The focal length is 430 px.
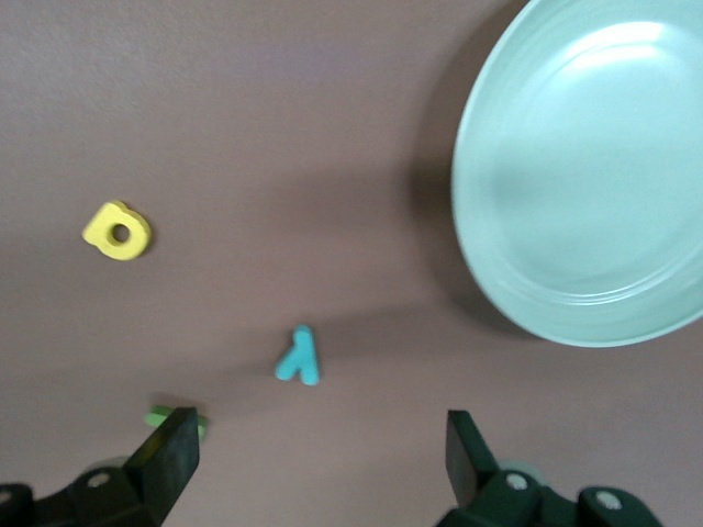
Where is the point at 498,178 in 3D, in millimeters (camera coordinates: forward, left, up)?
(220, -75, 45)

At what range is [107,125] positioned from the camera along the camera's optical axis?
195 mm

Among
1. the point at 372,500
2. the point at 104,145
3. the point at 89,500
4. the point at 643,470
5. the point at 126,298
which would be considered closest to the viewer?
the point at 89,500

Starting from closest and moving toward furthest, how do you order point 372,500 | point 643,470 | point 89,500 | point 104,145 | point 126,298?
1. point 89,500
2. point 104,145
3. point 126,298
4. point 372,500
5. point 643,470

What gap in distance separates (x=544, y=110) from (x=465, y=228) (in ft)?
0.243

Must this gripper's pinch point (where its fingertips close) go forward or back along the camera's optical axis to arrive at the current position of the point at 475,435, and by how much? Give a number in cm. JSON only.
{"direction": "back", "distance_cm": 3.6}

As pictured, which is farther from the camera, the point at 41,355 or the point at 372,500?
the point at 372,500

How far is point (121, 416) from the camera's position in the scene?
0.798ft

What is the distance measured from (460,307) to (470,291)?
1.1 cm

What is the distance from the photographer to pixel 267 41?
192mm

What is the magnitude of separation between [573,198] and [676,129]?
0.064 meters

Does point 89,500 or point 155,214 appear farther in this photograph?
point 155,214

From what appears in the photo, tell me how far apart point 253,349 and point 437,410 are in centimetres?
12.3

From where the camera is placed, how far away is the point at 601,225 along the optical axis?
239mm

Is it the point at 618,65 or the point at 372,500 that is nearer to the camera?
the point at 618,65

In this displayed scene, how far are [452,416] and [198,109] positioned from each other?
0.563 ft

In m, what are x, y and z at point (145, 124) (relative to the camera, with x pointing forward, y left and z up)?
(0.197, 0.097, 0.066)

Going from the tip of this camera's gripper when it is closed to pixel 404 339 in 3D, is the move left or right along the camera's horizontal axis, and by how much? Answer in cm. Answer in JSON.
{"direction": "right", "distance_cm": 4.1}

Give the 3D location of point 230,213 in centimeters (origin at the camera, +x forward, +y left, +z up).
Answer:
(21.5, 6.3, 2.6)

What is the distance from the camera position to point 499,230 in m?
0.228

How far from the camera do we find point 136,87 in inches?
7.54

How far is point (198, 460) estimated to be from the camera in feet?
0.495

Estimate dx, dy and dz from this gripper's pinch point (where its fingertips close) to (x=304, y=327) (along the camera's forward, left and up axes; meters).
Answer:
(0.075, 0.017, 0.025)

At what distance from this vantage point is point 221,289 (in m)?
0.227

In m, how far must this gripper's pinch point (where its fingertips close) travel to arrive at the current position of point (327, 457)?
0.125

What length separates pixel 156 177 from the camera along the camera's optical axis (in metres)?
0.205

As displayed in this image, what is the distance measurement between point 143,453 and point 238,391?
0.432 ft
